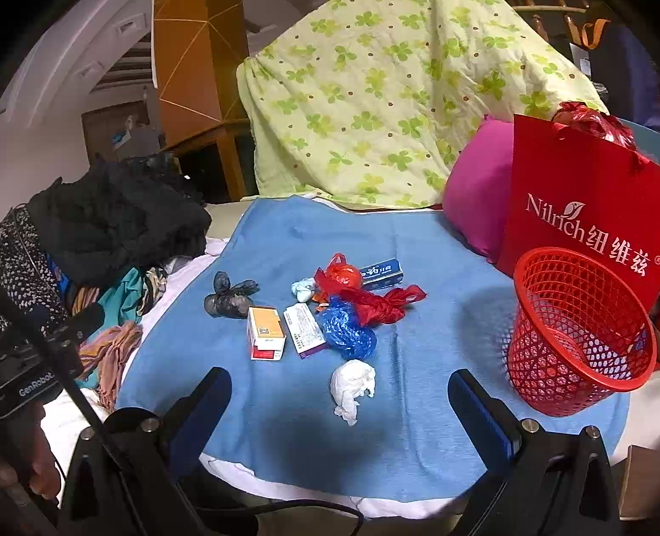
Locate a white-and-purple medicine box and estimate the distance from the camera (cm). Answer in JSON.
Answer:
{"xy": [304, 335], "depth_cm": 38.4}

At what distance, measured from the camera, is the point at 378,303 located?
14.43 inches

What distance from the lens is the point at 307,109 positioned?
100.2cm

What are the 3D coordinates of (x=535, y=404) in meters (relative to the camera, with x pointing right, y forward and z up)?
(0.253, 0.209, -0.161)

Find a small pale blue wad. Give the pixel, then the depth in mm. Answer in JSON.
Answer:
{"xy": [304, 289], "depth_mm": 457}

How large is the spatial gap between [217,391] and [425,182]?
1.025 m

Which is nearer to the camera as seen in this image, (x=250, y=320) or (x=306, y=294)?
(x=250, y=320)

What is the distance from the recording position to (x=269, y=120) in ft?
3.316

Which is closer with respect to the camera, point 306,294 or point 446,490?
point 446,490

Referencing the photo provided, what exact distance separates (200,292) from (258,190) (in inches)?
31.96

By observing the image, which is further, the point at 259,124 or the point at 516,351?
the point at 259,124

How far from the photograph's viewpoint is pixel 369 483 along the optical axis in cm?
20.4

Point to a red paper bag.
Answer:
[588, 206]

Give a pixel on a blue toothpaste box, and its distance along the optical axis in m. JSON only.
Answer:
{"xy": [382, 272], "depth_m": 0.463}

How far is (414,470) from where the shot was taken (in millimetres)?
208

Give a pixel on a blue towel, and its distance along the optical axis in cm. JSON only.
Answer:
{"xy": [418, 333], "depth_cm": 36.8}

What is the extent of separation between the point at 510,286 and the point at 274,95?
3.873 ft

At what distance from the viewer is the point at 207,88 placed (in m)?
0.868

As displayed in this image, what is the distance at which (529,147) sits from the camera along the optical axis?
0.296 meters

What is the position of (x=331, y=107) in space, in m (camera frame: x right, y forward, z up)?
(0.000, 0.983, 0.708)

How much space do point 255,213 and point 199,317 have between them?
1.509 ft

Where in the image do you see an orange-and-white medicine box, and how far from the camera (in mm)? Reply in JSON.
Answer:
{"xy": [266, 332], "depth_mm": 379}

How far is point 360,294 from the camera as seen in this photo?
0.377 meters
